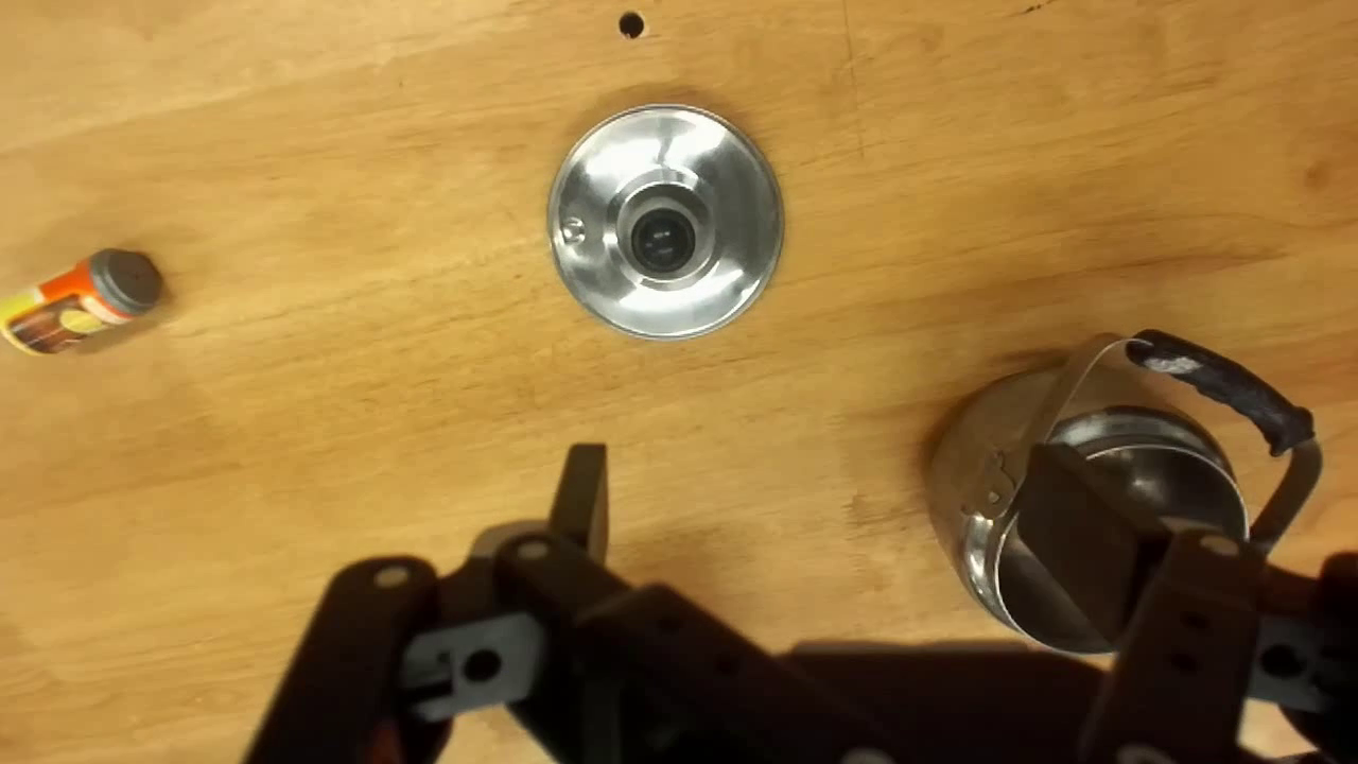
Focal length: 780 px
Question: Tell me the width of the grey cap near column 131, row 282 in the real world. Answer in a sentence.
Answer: The width across the grey cap near column 131, row 282 works out to 0.025 m.

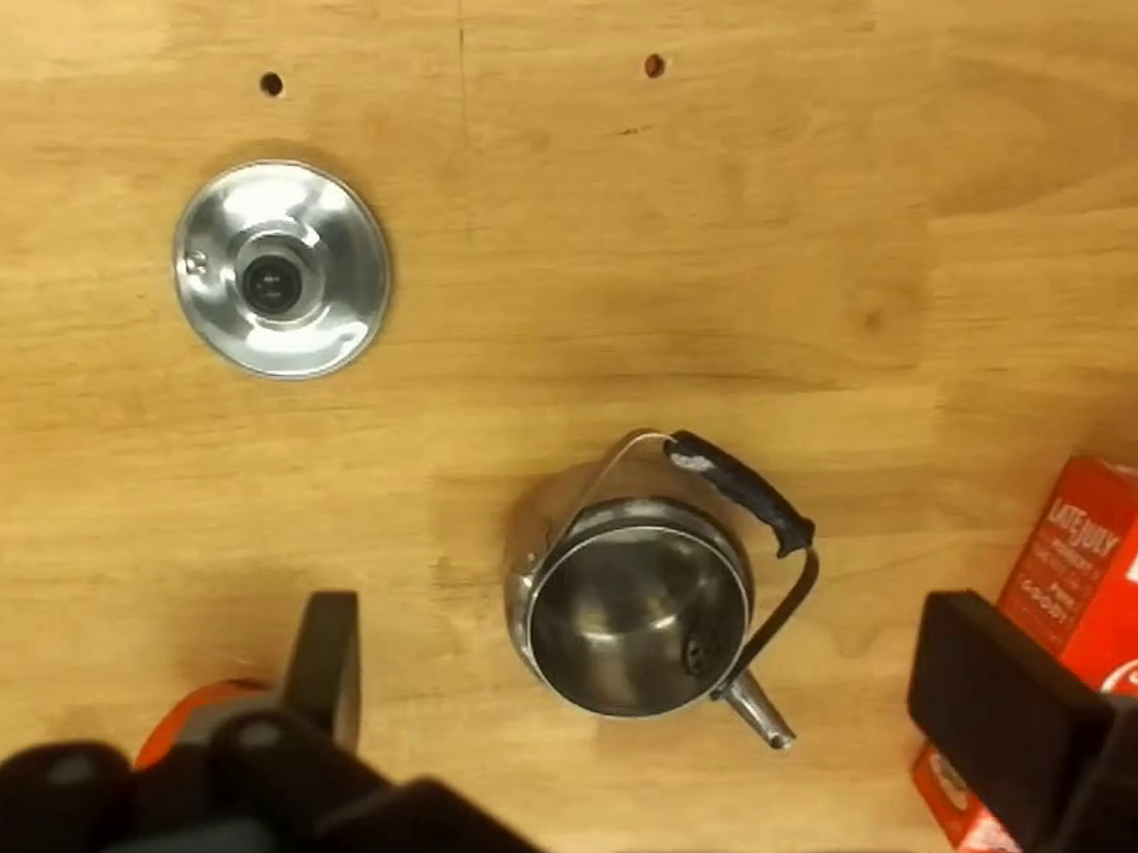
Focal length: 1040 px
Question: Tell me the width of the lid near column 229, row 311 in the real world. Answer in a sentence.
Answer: The width across the lid near column 229, row 311 works out to 0.094 m.

